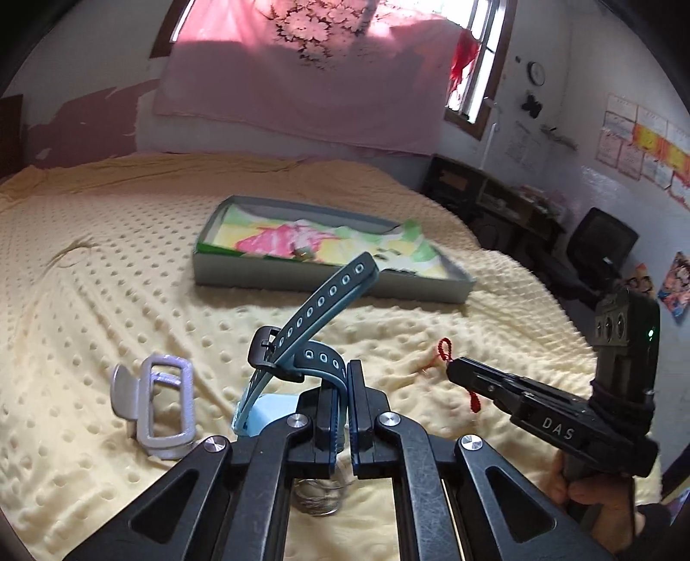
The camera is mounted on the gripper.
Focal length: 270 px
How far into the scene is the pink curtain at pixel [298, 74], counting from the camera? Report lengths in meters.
Roughly 0.795 meters.
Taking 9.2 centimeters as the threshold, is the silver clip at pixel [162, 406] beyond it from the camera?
yes
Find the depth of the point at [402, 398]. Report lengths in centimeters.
Roughly 18.2 centimeters.
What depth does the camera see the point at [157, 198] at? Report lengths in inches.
Maybe 15.3 inches.
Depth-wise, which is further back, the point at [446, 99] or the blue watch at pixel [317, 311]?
The point at [446, 99] is deeper.
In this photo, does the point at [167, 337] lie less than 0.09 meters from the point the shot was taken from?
no
